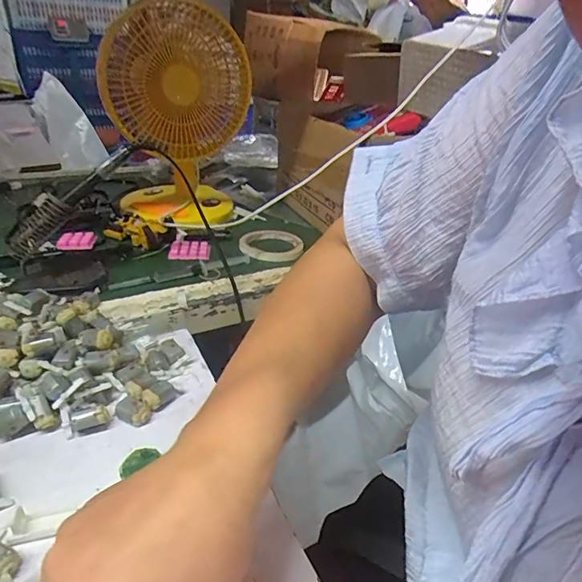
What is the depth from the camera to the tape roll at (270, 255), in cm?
71.3
